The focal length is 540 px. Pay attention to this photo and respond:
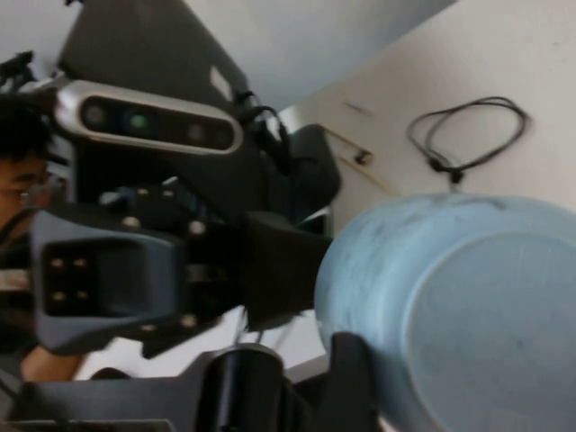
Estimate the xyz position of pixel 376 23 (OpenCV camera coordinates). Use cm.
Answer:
(16.2, -36.6, 98.6)

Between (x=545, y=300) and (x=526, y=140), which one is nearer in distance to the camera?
(x=545, y=300)

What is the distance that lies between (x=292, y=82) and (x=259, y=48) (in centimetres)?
9.7

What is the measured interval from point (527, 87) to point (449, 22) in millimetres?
225

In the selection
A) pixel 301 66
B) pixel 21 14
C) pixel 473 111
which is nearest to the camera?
pixel 473 111

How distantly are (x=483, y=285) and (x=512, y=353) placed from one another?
13mm

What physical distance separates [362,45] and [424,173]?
43.4cm

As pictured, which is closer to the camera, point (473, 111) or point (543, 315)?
point (543, 315)

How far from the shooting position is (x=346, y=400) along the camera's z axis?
8.6cm

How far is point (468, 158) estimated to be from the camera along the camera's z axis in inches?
26.11

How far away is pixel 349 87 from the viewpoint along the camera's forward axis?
2.928 ft

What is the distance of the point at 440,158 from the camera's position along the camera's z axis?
2.253ft

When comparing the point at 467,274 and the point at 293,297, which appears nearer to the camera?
the point at 467,274

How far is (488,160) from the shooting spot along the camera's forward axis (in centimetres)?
64.4

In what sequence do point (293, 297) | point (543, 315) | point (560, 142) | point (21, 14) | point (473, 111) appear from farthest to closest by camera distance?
point (21, 14) → point (473, 111) → point (560, 142) → point (293, 297) → point (543, 315)

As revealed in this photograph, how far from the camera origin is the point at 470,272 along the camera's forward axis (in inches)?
4.06

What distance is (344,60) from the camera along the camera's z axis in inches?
41.22

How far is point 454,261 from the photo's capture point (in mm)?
104

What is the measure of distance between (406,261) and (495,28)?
77.7 cm

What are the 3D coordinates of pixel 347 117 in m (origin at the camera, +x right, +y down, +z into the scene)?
(0.095, -0.171, 0.847)

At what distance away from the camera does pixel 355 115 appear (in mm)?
838

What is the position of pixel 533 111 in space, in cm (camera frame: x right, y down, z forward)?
(29.2, -13.8, 65.2)

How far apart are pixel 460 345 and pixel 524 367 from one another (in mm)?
12
